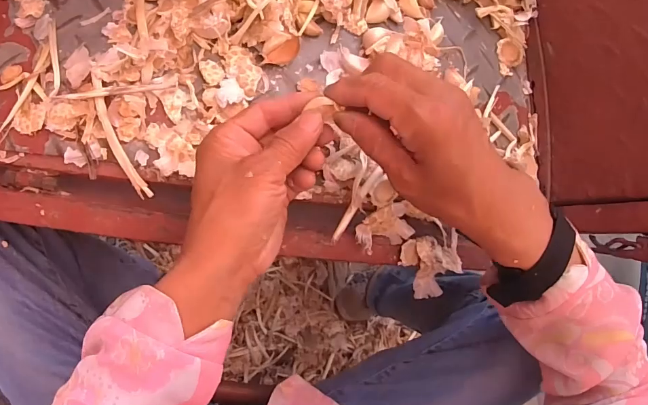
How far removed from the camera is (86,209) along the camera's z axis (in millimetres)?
262

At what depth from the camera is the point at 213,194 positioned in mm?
218

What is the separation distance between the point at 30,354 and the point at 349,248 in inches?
11.52

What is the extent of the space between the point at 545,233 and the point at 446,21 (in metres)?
0.26

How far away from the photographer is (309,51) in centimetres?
33.5

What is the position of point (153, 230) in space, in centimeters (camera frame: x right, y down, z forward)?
(-12.3, 2.1, 28.5)

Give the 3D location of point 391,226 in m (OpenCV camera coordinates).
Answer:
(0.058, 0.020, 0.351)

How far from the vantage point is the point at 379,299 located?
63.1 cm

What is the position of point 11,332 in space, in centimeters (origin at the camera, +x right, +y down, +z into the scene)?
(-25.5, 11.6, 26.6)

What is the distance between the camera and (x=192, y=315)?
210mm

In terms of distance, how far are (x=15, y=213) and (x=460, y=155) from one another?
29.4 centimetres

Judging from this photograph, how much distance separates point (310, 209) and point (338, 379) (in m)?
0.19

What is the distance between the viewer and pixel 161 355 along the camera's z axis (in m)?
0.20

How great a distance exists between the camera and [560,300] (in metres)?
0.23

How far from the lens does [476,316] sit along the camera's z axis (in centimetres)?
39.0

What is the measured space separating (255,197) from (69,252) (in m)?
0.27

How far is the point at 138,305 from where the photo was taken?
209mm

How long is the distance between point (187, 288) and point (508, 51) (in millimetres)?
397
